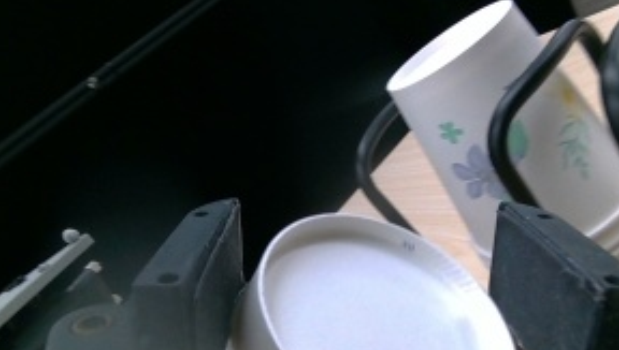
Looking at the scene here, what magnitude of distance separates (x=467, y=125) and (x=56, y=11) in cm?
121.1

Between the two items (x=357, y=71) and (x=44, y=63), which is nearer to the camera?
(x=44, y=63)

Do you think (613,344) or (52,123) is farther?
(52,123)

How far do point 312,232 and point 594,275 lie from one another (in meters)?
0.051

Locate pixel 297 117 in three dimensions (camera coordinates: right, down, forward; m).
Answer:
(-0.032, -0.163, 1.340)

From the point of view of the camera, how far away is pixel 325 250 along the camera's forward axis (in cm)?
9.3

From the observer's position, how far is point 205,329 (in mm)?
71

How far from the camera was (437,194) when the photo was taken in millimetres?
415

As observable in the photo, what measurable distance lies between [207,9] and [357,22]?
460 millimetres

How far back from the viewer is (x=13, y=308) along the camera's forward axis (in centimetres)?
16.5

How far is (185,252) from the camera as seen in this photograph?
75 mm

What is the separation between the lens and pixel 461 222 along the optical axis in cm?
35.3

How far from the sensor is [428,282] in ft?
0.285

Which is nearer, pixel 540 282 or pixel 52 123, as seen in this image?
pixel 540 282

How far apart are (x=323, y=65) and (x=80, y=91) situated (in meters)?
0.649

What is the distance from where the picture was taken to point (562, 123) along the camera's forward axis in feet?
0.511

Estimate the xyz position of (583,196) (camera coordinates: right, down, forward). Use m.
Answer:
(0.095, 0.007, 0.158)

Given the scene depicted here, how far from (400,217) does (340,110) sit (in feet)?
4.018

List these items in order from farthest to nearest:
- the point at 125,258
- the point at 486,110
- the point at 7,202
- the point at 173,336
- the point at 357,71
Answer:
the point at 357,71, the point at 125,258, the point at 7,202, the point at 486,110, the point at 173,336

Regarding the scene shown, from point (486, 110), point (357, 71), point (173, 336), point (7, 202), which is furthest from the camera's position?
point (357, 71)

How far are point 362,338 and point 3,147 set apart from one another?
1.180 m

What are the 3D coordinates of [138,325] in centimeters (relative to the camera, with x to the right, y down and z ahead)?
(-2.4, 2.1, 6.5)

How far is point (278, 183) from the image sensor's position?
129.4 centimetres
